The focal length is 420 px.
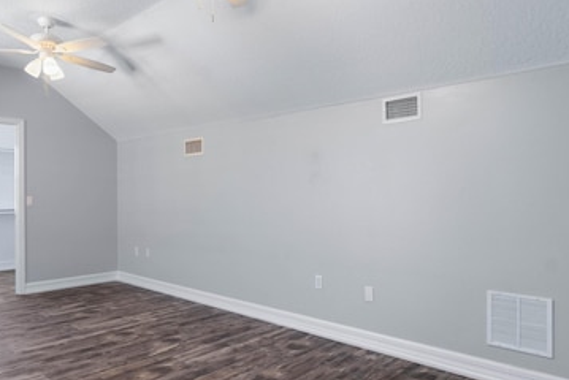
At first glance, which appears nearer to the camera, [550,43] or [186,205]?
[550,43]

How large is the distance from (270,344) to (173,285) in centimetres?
218

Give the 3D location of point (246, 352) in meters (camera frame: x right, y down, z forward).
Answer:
(-0.33, 1.34, 3.47)

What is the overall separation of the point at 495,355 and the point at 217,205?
3047 mm

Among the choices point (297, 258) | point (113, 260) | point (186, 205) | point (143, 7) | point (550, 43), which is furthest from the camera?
point (113, 260)

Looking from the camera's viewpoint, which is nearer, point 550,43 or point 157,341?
point 550,43

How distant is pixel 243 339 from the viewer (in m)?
3.77

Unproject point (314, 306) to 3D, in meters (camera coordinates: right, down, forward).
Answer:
(0.26, 1.10, 4.04)

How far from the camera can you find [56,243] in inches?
222

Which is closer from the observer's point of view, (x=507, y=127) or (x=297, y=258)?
(x=507, y=127)

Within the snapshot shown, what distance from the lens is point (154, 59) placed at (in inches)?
164

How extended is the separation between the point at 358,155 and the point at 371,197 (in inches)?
14.8

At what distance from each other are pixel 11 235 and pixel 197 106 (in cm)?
482

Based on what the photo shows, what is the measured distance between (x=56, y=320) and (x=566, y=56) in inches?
191

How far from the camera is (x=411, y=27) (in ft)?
9.74

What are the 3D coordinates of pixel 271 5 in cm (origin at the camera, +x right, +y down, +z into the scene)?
(-11, -134, 309)

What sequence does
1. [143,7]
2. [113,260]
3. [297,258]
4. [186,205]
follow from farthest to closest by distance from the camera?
[113,260] → [186,205] → [297,258] → [143,7]

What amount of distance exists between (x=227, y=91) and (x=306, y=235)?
1643mm

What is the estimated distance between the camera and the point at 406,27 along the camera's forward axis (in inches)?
117

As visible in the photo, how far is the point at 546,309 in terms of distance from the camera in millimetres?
2913

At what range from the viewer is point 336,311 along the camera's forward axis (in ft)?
12.7

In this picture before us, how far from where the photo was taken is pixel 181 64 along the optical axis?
4096 millimetres

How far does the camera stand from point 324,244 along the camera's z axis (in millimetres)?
3986
